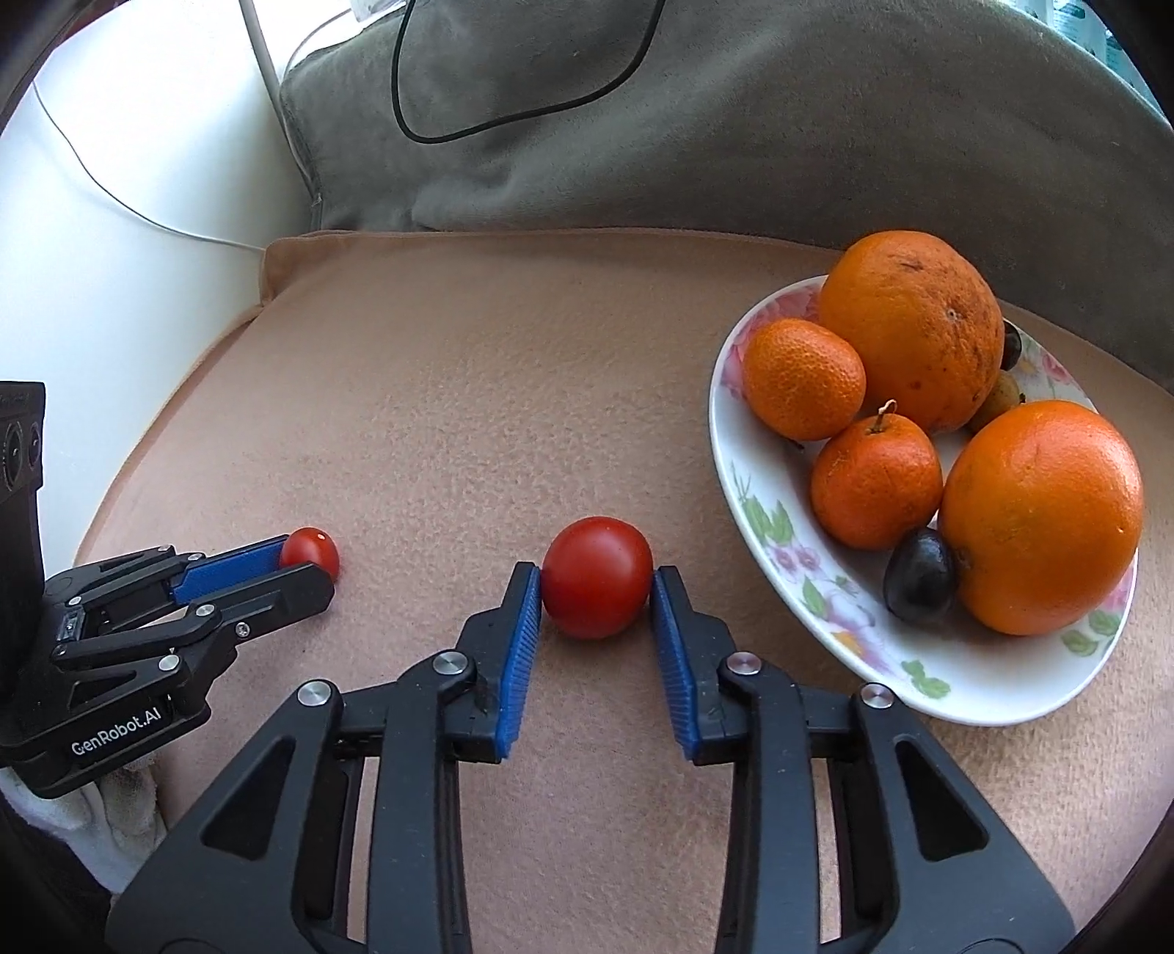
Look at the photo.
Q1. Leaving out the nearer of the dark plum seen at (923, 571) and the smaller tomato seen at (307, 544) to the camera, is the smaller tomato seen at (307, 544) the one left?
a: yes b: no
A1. a

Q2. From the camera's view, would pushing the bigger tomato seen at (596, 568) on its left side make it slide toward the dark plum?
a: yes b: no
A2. a

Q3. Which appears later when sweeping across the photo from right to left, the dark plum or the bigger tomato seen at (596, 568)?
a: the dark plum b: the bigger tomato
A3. b

